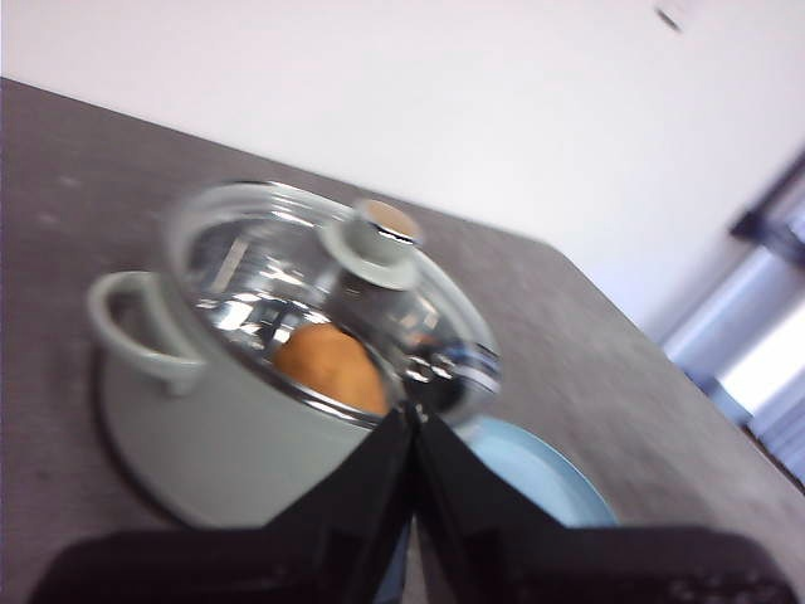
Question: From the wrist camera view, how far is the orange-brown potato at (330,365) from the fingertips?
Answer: 232 mm

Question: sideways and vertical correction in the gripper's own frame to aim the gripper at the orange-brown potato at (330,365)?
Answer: left by 51 mm, then down by 91 mm

